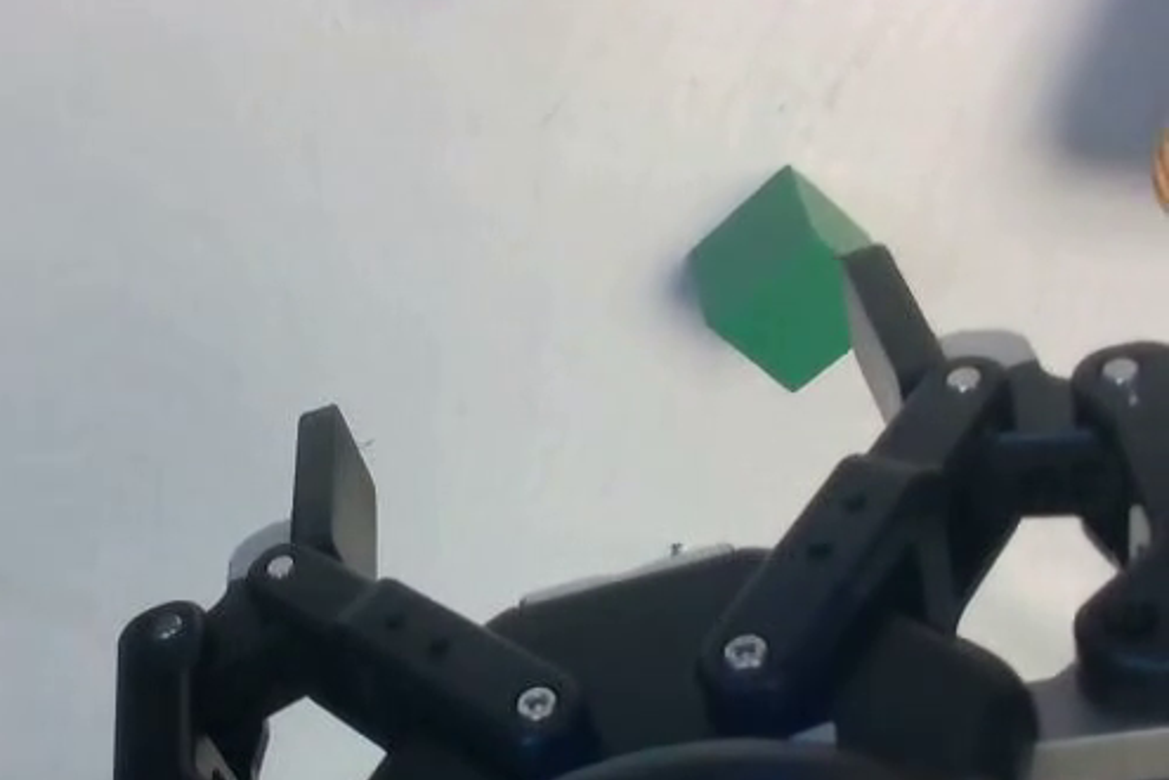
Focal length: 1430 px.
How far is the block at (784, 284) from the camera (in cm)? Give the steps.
True size ≈ 6.5 cm
Edges: (727, 342), (850, 219)
Size in pixels = sqrt((850 - 727)^2 + (342 - 219)^2) = 174 px
Depth = focal length * true size / size in pixels = 1430 * 6.5 / 174 = 53.4 cm
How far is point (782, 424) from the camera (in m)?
0.615
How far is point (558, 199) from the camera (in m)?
0.542
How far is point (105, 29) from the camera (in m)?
0.501
